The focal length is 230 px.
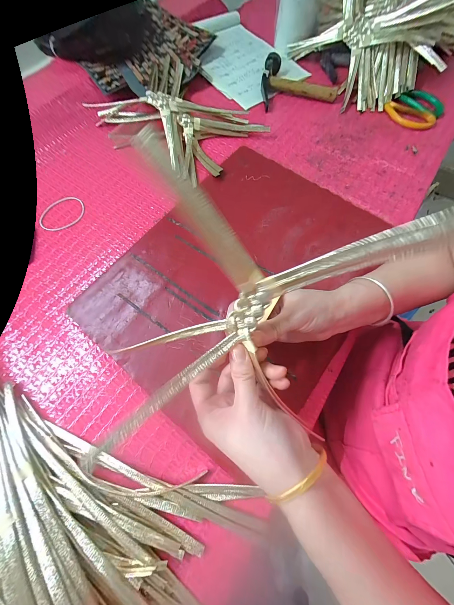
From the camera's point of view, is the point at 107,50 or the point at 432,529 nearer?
the point at 432,529

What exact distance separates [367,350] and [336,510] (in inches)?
9.36

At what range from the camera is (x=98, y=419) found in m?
0.28

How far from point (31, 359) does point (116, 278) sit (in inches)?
5.88

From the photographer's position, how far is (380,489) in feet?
0.94

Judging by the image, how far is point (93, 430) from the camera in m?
0.27

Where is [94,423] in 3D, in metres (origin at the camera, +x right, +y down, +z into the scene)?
(-0.157, 0.142, 0.275)

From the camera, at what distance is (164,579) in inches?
8.67

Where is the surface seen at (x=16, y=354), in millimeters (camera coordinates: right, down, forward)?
(-276, 68, 306)

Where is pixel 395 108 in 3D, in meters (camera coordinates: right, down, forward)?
(0.335, -0.386, 0.463)

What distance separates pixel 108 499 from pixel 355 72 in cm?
77.0

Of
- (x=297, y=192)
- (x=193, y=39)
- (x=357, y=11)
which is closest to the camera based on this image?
(x=297, y=192)

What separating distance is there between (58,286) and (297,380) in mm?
354

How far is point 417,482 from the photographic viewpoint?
0.690 feet

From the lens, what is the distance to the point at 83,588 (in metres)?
0.20

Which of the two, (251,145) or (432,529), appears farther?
(251,145)

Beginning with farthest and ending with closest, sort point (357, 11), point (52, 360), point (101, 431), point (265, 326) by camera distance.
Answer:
point (357, 11) → point (52, 360) → point (101, 431) → point (265, 326)

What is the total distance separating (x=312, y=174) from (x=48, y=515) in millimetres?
565

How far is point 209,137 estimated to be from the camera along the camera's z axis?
0.45 metres

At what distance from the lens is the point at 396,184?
40.3cm

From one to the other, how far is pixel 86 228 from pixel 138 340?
0.726 feet

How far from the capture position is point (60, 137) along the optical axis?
1.459 ft

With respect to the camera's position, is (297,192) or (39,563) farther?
(297,192)
